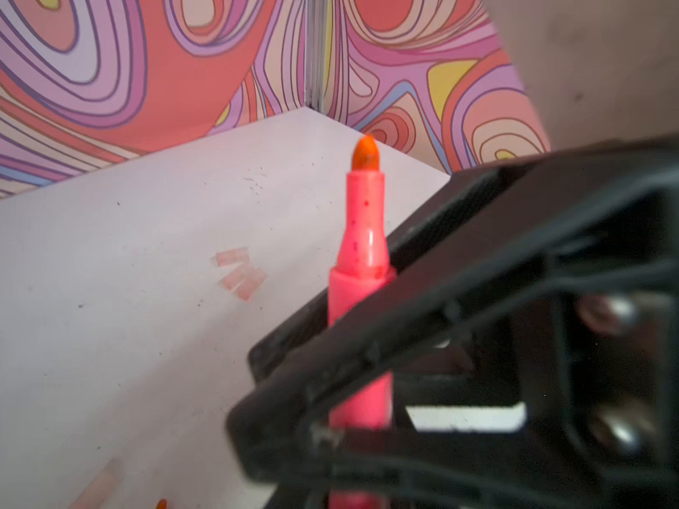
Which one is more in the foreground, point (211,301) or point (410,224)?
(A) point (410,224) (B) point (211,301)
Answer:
A
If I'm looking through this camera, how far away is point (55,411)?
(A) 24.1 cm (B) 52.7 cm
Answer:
A
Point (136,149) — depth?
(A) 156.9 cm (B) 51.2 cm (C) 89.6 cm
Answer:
B
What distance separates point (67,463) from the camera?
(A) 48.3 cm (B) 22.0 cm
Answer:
B
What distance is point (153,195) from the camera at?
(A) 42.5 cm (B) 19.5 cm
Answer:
A
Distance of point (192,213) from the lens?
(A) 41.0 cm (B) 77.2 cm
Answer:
A
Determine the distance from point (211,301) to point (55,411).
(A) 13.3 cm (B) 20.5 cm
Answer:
A
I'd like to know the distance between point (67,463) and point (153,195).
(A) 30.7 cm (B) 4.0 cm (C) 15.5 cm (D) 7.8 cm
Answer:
A
